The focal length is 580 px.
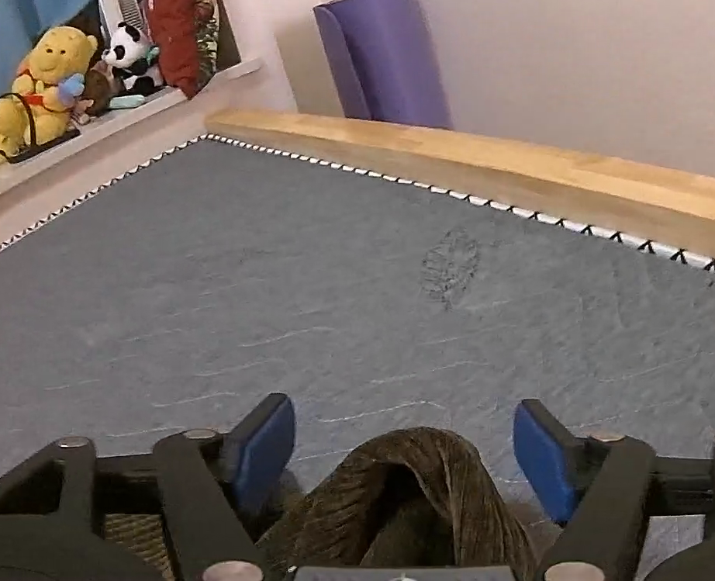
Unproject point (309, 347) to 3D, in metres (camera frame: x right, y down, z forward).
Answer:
(-0.041, 0.049, 0.495)

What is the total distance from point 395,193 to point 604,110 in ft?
1.363

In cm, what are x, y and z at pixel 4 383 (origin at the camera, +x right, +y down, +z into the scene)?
(-44.1, 11.6, 62.3)

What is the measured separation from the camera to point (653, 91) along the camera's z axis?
2.476ft

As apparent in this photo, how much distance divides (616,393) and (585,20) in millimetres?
689

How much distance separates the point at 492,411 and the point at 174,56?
1.219 meters

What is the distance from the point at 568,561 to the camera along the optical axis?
0.059m

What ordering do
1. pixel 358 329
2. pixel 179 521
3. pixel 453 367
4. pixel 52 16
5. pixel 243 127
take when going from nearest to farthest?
pixel 179 521 < pixel 453 367 < pixel 358 329 < pixel 243 127 < pixel 52 16

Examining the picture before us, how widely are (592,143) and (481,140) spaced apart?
0.367 meters

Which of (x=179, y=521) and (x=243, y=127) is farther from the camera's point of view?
(x=243, y=127)

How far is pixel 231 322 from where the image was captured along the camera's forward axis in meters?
0.573

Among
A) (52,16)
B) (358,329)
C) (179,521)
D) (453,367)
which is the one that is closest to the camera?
(179,521)

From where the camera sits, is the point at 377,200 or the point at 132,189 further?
the point at 132,189

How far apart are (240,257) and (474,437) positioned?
0.424 m

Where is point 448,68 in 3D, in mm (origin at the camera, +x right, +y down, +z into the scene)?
(179, -449, 1112)

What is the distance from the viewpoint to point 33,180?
1.180 meters

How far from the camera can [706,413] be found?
0.976ft

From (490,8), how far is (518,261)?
2.146ft

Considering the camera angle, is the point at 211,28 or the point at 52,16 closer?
the point at 211,28

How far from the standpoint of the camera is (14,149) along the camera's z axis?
50.54 inches

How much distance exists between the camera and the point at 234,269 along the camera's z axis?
67.1 cm

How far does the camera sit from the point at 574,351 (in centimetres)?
38.7

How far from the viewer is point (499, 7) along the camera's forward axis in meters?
0.921
